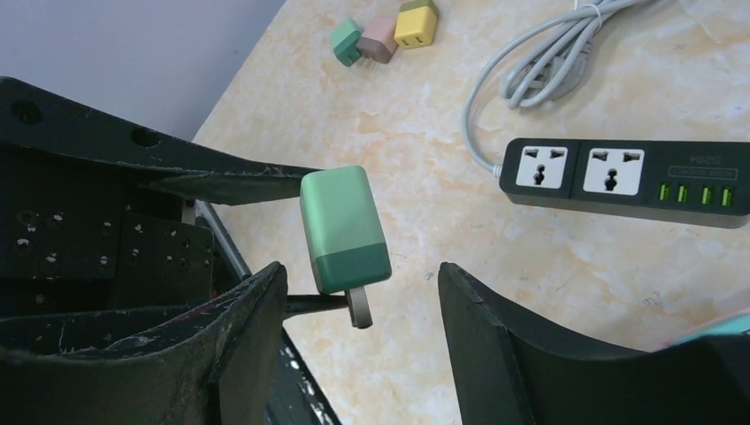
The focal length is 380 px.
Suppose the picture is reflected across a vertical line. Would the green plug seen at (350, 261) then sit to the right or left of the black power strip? right
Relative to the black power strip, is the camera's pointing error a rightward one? no
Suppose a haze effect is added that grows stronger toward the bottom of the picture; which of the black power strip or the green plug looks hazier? the green plug
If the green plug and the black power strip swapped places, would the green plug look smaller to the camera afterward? yes
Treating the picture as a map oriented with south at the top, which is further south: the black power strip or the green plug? the black power strip
